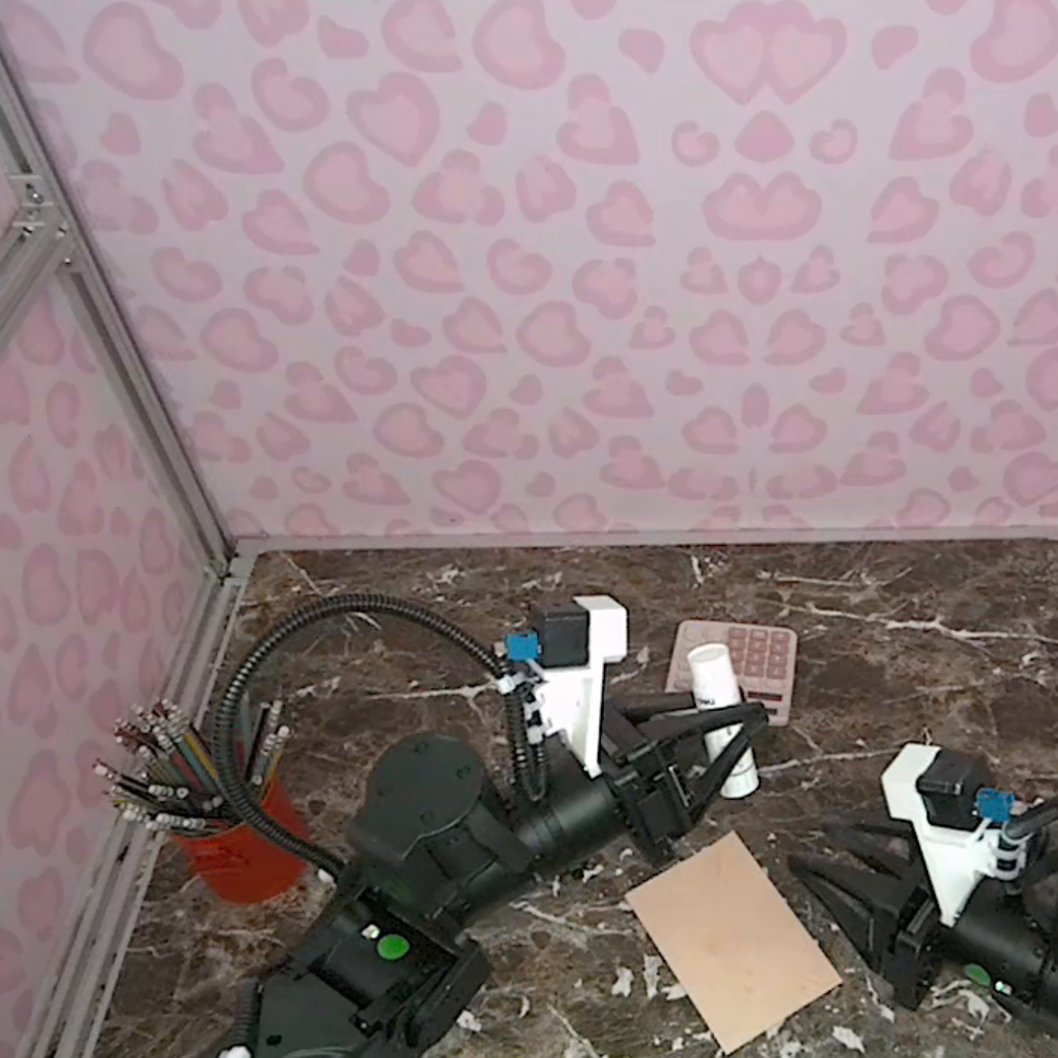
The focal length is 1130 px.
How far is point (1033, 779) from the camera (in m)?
1.038
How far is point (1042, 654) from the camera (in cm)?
113.2
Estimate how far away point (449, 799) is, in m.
0.531
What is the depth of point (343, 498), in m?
1.233
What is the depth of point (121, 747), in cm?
84.4
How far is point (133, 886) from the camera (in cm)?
99.6
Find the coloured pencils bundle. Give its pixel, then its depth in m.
(162, 770), 0.860 m
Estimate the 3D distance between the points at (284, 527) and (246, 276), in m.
0.320
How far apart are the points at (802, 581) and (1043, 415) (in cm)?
29.8
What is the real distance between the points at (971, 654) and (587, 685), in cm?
63.2
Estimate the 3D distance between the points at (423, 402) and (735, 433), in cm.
31.8
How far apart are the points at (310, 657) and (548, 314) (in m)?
0.416
